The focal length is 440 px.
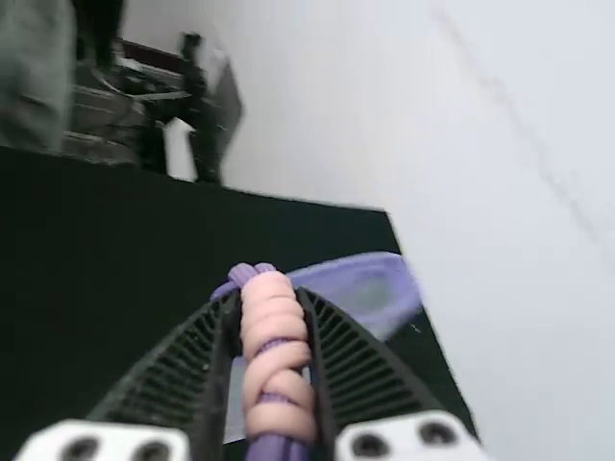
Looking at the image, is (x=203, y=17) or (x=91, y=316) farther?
(x=203, y=17)

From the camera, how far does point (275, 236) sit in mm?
503

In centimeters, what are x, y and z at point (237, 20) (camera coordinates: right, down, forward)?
(-15.5, -49.2, 105.3)

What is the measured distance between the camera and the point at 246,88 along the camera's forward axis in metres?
1.014

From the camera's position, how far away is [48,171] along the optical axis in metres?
0.439

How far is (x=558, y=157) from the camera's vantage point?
0.424 metres

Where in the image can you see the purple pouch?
(370, 287)

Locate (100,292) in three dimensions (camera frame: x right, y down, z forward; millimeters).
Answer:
(-178, 59, 387)

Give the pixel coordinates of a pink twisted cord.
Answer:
[269,370]

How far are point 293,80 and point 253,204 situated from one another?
1.356 feet

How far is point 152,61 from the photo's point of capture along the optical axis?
1337mm

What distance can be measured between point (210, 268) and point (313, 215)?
16.1 cm

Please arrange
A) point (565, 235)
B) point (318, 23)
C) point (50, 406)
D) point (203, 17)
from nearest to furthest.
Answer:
point (50, 406) < point (565, 235) < point (318, 23) < point (203, 17)

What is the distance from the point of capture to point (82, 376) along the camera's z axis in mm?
343

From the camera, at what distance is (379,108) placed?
641 millimetres

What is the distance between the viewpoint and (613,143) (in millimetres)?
381

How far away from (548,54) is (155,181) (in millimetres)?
425

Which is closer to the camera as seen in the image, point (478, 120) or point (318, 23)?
point (478, 120)

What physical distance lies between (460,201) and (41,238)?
1.463 feet
